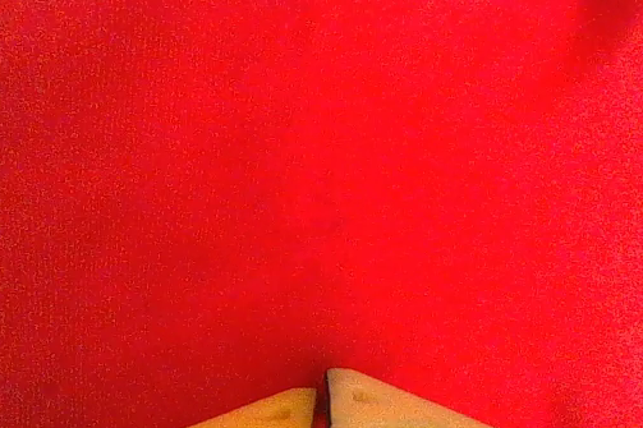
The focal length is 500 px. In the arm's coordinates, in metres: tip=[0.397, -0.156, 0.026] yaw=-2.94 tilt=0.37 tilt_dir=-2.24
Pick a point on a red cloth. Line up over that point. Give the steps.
Red cloth: pixel (242, 148)
Spot straight below the gripper: (310, 377)
Error right in the picture: about -0.011 m
Error up in the picture: about 0.046 m
Picture right, in the arm's axes = (cos(yaw), sin(yaw)) = (cos(-2.94), sin(-2.94)) = (-0.980, -0.200)
Picture up, in the arm's axes = (-sin(yaw), cos(yaw)) = (0.200, -0.980)
Move = error right * picture right + error up * picture up = -0.011 * (-0.980, -0.200) + 0.046 * (0.200, -0.980) = (0.020, -0.043) m
Goal = tip + move = (0.397, -0.156) + (0.020, -0.043) = (0.417, -0.199) m
Length of the move = sqrt(0.020^2 + (-0.043)^2) = 0.047 m
Already lined up (within 0.02 m)? 0.047 >= 0.02, so no
